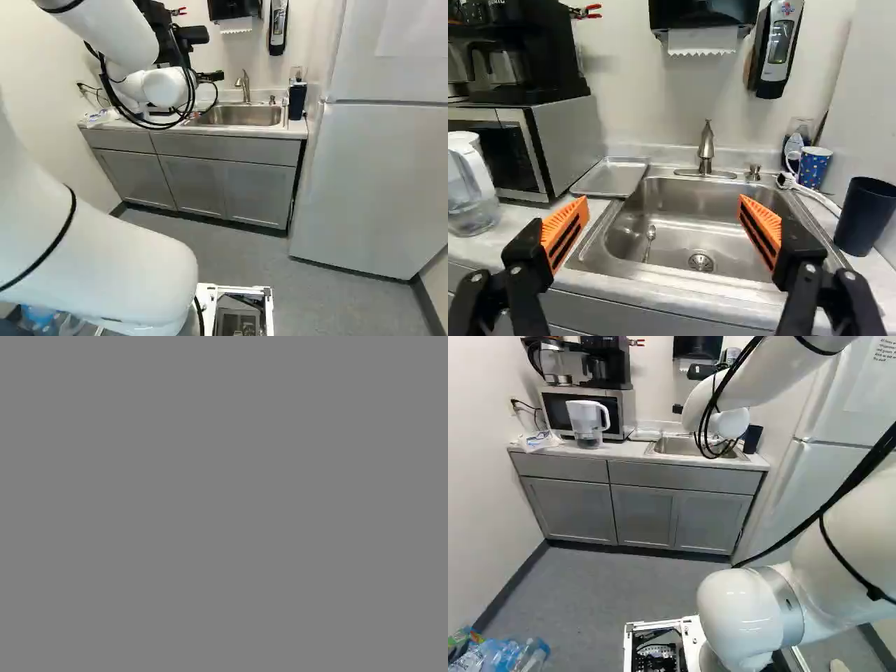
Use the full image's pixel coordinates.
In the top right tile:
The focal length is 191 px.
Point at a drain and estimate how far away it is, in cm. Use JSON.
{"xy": [701, 261], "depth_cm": 67.7}
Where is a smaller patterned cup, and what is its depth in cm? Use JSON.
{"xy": [814, 167], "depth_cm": 64.1}
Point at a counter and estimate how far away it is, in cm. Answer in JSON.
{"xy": [718, 305], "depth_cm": 35.1}
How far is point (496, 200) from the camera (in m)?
0.530
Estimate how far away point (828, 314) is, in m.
0.102
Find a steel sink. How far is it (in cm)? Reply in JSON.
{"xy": [678, 225], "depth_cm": 80.2}
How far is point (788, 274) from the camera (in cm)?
11.0
